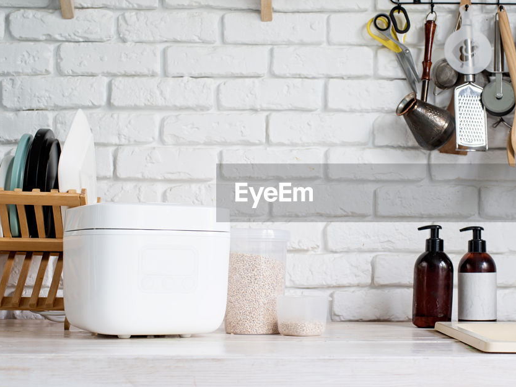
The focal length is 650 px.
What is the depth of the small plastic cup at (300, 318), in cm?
113.8
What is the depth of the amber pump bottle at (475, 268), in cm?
131.6
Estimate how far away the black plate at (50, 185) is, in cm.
121.7
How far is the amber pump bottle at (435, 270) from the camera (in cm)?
131.7
